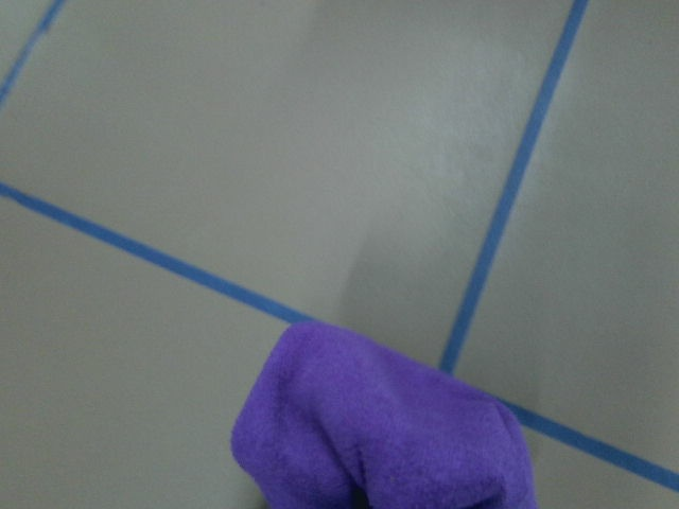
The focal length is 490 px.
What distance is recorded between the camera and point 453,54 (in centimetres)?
36.7

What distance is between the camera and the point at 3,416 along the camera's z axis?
0.336 metres

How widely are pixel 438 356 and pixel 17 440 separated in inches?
11.38

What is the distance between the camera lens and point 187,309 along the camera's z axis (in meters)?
0.341

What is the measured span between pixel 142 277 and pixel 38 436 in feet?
0.411

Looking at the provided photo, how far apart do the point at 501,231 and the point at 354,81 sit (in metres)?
0.156

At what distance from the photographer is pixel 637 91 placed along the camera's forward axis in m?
0.346

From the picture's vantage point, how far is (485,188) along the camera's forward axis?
0.340 metres

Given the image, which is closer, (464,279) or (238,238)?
(464,279)

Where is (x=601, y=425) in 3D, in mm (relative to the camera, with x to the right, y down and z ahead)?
(158, 105, 297)

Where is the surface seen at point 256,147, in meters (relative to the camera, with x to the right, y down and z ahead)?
(-0.063, -0.078, 0.366)

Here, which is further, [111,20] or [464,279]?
[111,20]

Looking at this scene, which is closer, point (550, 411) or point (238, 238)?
point (550, 411)

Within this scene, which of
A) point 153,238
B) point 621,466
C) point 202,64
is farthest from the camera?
point 202,64

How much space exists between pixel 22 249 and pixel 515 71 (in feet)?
1.271

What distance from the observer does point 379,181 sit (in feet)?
1.147

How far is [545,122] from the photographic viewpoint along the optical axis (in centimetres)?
34.8

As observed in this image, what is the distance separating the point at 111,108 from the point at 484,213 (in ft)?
0.973

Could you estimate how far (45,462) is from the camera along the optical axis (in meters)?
0.325

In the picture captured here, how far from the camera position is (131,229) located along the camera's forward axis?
1.181ft

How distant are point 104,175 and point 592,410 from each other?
37.6 cm

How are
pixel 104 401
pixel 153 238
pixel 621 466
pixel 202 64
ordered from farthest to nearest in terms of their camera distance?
pixel 202 64 > pixel 153 238 > pixel 104 401 > pixel 621 466

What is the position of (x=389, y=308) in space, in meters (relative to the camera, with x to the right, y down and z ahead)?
(0.033, 0.037, 0.327)
